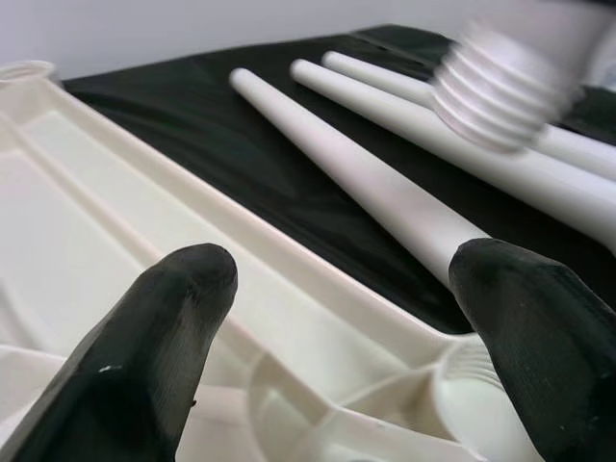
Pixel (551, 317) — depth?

Roughly 67 millimetres from the viewpoint.

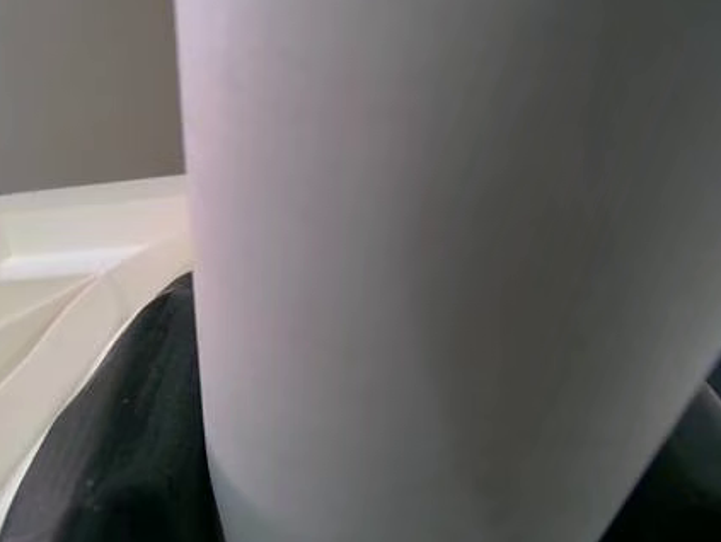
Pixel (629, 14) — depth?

Roughly 42 millimetres from the viewpoint.

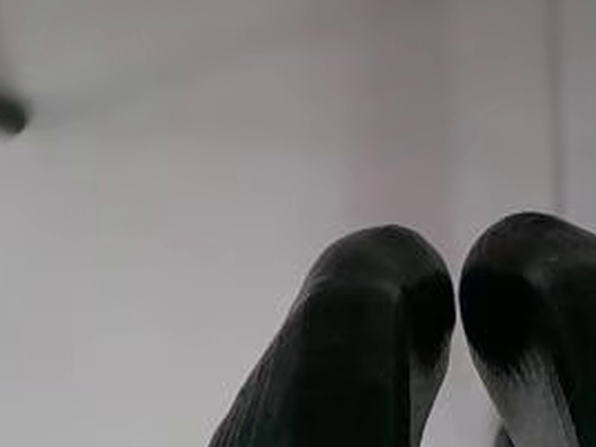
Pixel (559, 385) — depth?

Roughly 70 millimetres from the viewpoint.

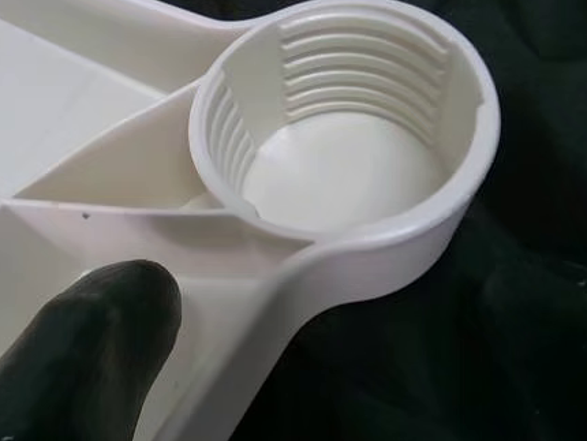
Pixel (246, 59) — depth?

Roughly 122 millimetres from the viewpoint.

